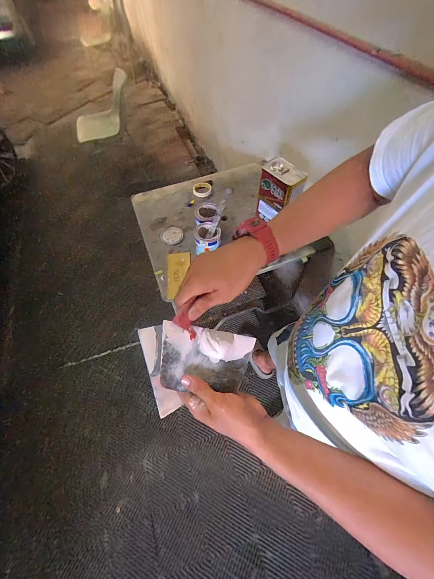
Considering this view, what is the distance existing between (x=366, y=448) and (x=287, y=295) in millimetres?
1337

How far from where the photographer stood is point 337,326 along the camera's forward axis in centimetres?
33.4

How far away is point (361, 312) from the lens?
0.969ft

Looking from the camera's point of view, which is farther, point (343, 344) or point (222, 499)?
point (222, 499)

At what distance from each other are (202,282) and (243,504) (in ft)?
4.232

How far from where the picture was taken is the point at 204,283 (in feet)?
1.201

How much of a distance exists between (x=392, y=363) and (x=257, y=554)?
133.2cm

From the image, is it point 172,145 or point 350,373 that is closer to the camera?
point 350,373

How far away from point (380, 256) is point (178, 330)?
0.286 m

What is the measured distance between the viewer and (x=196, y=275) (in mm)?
369

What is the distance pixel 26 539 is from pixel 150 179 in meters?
2.466

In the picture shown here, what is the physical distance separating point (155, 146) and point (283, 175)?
1846mm

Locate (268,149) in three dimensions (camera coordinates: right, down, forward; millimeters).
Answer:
(262, -709, 1278)

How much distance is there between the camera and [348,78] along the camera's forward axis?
93.3cm

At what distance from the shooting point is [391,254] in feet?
0.887

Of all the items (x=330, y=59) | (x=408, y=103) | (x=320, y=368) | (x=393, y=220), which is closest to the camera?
(x=393, y=220)

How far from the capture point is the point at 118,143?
211.0 centimetres

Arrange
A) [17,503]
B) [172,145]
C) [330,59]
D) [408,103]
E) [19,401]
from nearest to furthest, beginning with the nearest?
[408,103], [330,59], [17,503], [19,401], [172,145]

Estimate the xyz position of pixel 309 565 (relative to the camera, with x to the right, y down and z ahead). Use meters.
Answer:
(0.389, 1.161, 1.064)

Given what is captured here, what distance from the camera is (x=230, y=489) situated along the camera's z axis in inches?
46.74

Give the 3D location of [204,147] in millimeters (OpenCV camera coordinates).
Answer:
(-117, -1382, 2453)

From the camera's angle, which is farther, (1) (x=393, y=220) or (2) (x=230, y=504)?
(2) (x=230, y=504)

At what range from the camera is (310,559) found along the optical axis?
1.075 metres
